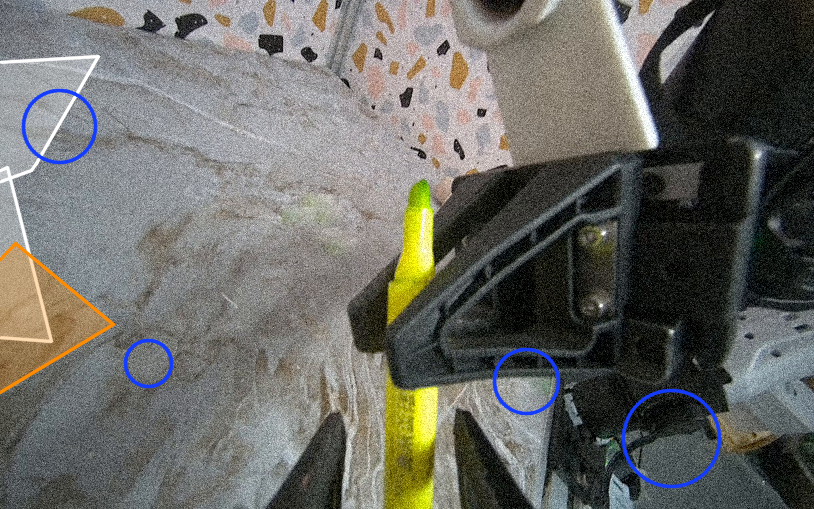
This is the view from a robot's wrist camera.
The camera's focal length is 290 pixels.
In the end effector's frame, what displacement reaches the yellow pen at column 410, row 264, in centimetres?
0.3 centimeters to the right; 5.0 centimeters up; 1.6 centimeters forward.
